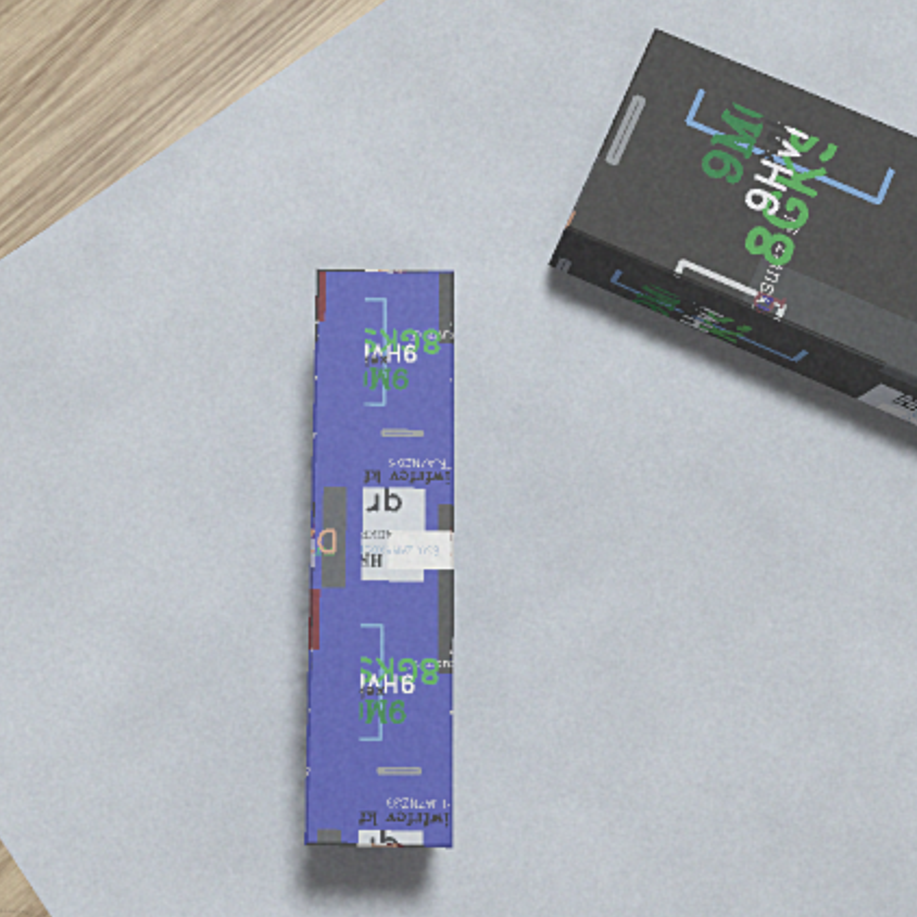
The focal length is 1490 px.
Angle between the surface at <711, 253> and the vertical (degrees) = 90
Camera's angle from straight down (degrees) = 11
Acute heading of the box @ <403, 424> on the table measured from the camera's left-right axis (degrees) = 90
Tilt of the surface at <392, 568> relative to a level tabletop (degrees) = 0
